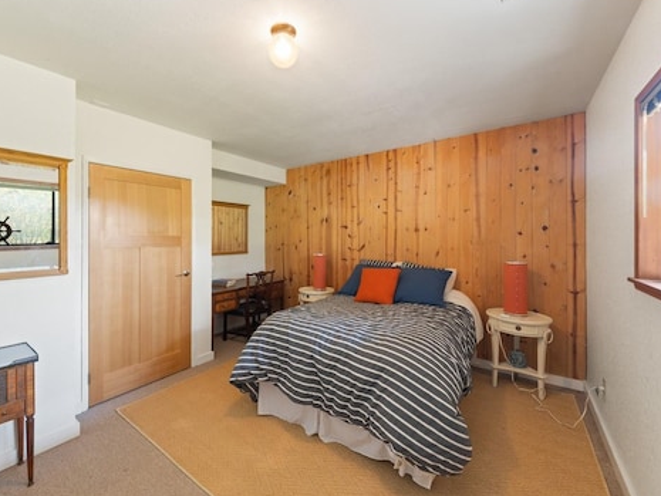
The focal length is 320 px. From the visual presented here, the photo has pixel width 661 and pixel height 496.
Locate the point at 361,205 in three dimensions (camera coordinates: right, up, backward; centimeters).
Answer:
(36, 54, -394)

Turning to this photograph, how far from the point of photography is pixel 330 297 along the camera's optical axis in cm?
330

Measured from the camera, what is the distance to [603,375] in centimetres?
221

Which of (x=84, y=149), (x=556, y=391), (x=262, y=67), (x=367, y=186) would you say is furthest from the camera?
(x=367, y=186)

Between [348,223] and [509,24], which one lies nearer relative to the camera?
[509,24]

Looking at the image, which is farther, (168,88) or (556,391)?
(556,391)

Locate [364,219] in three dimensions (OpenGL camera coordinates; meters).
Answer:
(0.39, 0.36, -3.92)

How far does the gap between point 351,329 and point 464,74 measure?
5.94 ft

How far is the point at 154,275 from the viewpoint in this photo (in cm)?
279

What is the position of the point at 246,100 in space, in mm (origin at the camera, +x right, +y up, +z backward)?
(-645, 1123, -2316)

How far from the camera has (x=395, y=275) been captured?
3196 mm

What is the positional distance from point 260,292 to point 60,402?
7.66ft

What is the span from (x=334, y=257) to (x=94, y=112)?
2.88 m

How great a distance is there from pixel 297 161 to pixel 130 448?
3.37 metres

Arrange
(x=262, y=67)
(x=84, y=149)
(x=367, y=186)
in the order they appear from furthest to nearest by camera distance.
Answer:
(x=367, y=186) > (x=84, y=149) > (x=262, y=67)

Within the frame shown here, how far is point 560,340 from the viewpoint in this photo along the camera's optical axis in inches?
114

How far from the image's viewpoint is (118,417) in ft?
7.38

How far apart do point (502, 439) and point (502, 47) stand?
7.63ft

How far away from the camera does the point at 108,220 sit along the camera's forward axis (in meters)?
2.46

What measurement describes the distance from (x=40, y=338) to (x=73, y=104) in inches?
59.9

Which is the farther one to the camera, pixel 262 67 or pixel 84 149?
pixel 84 149

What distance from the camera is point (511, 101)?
8.19 feet

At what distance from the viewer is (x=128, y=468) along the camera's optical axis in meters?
1.77
